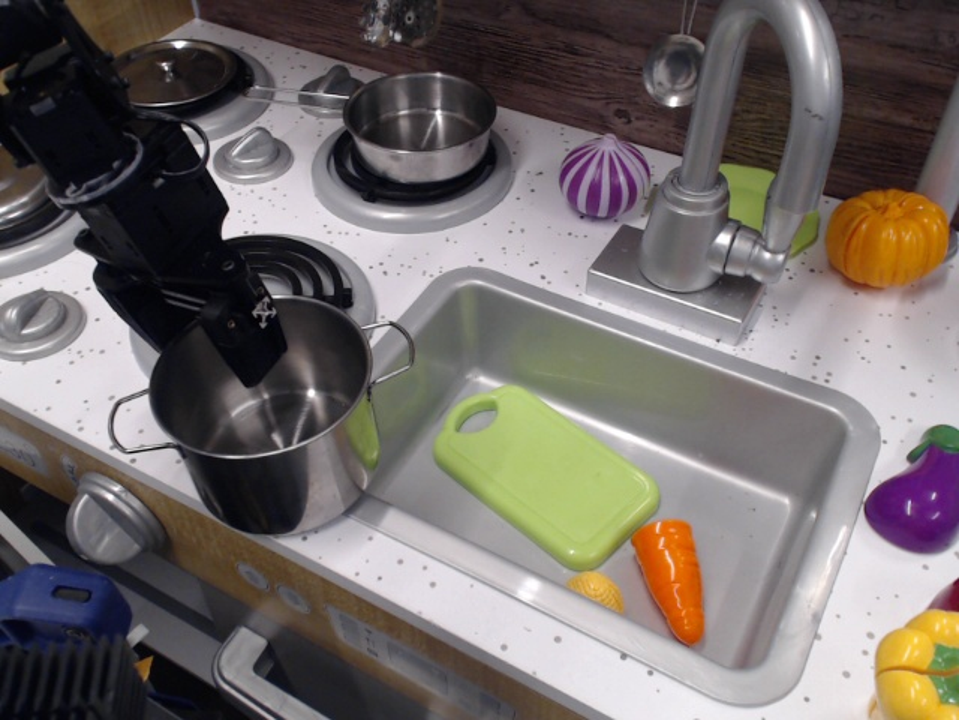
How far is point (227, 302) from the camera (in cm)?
37.1
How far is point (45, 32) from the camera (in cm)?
29.7
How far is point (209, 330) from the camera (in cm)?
37.8
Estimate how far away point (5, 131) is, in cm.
32.9
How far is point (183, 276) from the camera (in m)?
0.367
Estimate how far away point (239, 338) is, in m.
0.380
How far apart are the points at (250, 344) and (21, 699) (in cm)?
21.1
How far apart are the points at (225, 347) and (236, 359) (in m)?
0.008
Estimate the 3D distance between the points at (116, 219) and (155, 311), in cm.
8.3
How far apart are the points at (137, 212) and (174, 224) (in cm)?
1.9
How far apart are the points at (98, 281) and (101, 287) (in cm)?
0.3
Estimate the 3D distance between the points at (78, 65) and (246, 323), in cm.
11.4
